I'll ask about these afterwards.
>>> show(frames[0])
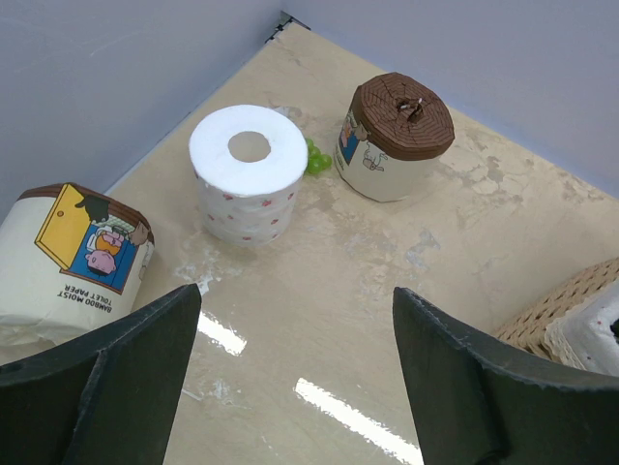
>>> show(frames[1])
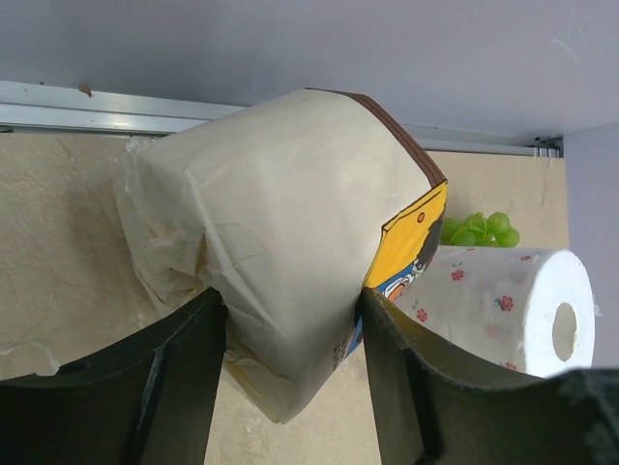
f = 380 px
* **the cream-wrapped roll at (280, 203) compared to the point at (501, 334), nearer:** The cream-wrapped roll at (280, 203).
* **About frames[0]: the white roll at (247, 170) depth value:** 13 inches.
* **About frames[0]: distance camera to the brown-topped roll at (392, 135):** 16 inches.
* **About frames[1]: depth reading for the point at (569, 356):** 10 inches.
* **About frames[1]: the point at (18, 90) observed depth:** 8 inches.
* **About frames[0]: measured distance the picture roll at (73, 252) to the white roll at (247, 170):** 6 inches.
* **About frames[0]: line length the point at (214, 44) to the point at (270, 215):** 12 inches.
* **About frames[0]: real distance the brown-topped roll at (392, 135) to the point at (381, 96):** 2 inches.
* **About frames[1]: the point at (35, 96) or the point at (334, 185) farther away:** The point at (35, 96).
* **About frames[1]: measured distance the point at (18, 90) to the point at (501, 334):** 12 inches.
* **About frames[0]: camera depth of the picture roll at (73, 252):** 11 inches.
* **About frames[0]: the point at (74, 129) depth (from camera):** 15 inches.
